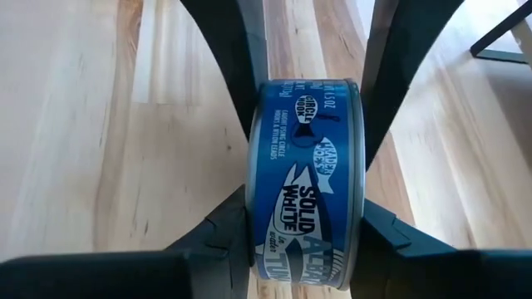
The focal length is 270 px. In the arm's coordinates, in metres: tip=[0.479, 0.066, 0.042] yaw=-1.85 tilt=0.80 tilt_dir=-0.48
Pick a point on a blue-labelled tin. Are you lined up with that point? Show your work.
Blue-labelled tin: at (307, 178)
Spot straight below the gripper: (298, 196)
Error right in the picture ≈ -0.007 m (as if seen from straight overhead; perspective puts the point's pixel right of the landing spot)
Error up in the picture ≈ -0.003 m
Picture right, in the arm's axes = (cos(yaw), sin(yaw)) = (cos(-1.85), sin(-1.85)) = (-0.276, -0.961)
Picture up, in the arm's axes = (-sin(yaw), cos(yaw)) = (0.961, -0.276)
Move = error right · picture right + error up · picture up = -0.007 · (-0.276, -0.961) + (-0.003) · (0.961, -0.276) = (-0.001, 0.008) m
Goal = tip + move = (0.479, 0.066) + (-0.001, 0.008) = (0.478, 0.074) m
Length of the move = √((-0.001)² + 0.008²) = 0.008 m
Lined up (within 0.02 m)? 0.008 < 0.02, so yes
